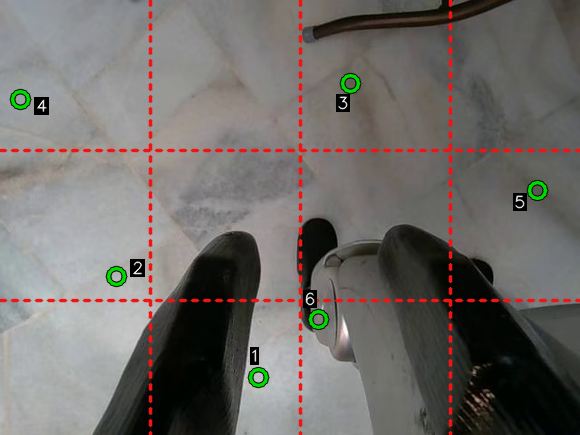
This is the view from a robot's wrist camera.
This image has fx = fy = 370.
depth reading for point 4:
26 inches
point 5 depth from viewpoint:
27 inches
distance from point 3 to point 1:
22 inches
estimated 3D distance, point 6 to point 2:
19 inches
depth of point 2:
26 inches
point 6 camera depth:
14 inches
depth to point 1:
26 inches
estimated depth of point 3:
27 inches
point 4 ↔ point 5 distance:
38 inches
